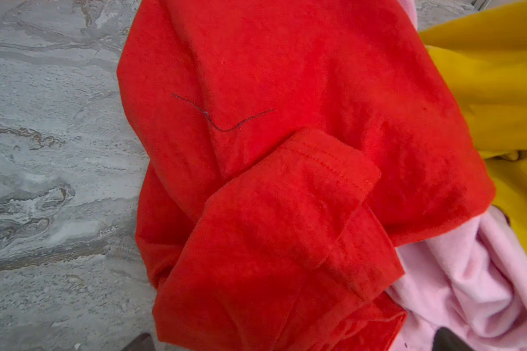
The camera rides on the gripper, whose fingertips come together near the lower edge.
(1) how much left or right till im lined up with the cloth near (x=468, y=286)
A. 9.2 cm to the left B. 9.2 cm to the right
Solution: B
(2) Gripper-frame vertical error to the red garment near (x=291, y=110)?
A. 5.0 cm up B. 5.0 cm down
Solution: A
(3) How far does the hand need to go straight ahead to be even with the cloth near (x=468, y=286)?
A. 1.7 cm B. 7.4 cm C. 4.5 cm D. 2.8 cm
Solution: C
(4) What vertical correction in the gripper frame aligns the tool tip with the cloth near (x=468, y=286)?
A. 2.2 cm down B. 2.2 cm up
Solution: A
